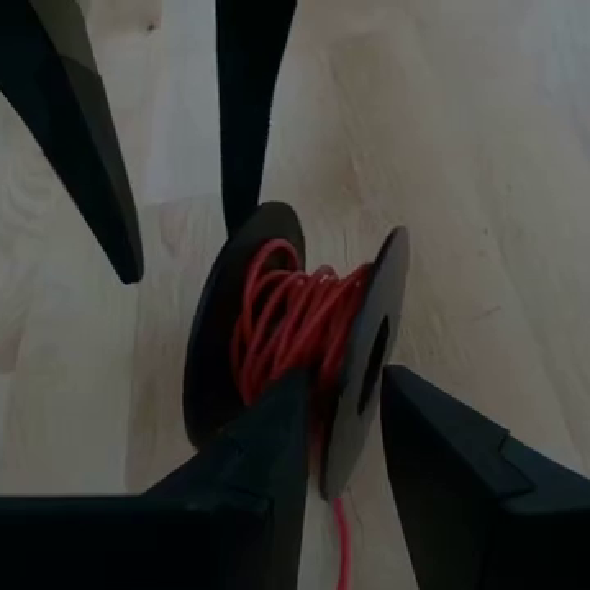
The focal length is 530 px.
Input: Please tell me the depth of the black plastic spool as seen from the camera. Use millimetres.
Output: It's roughly 109 millimetres from the lens.
Input: How big is the sideways gap from the hand to the black plastic spool, and which way? Use millimetres.
Output: 27 millimetres left, more or less.
Input: For the gripper to line up with the black plastic spool, what vertical move in the tool frame is needed? Use millimetres.
Output: Target offset 3 millimetres down.
